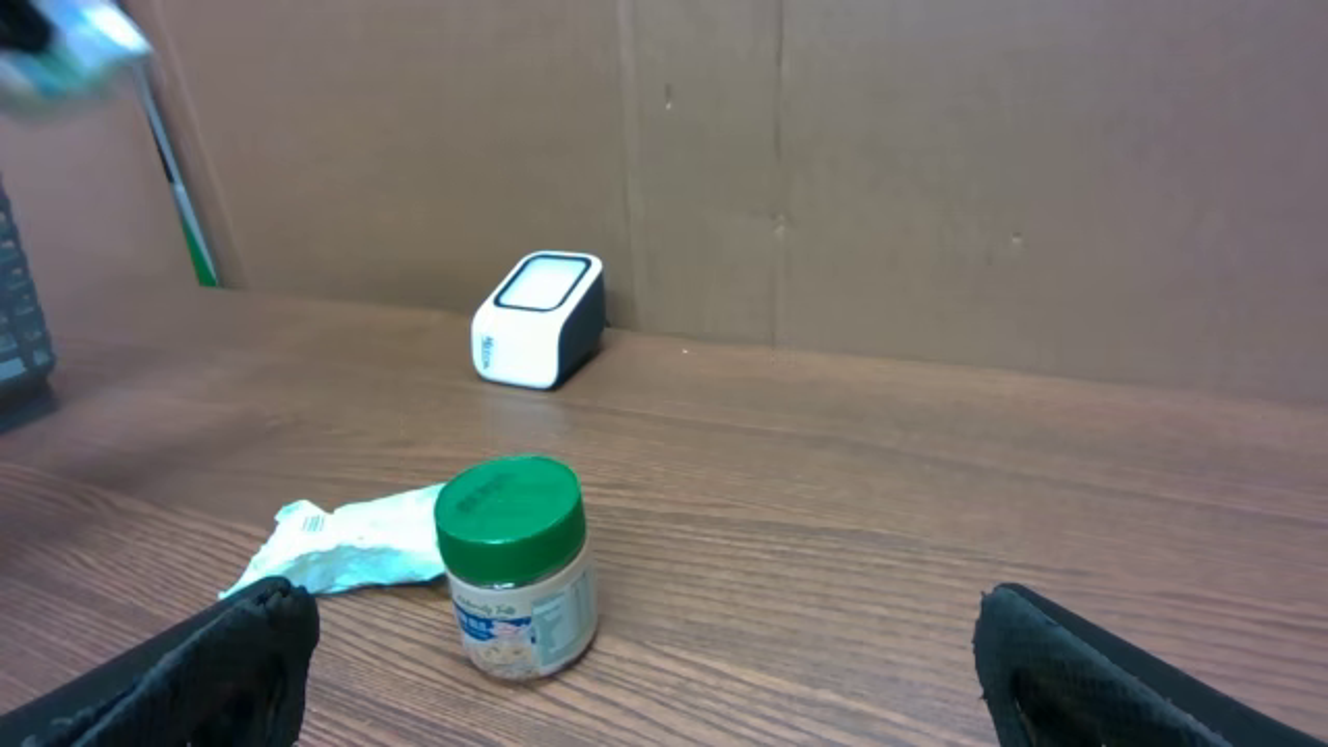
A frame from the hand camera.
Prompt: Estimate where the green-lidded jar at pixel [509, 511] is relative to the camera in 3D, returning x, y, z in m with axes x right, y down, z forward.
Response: (-0.064, 0.061, 0.292)

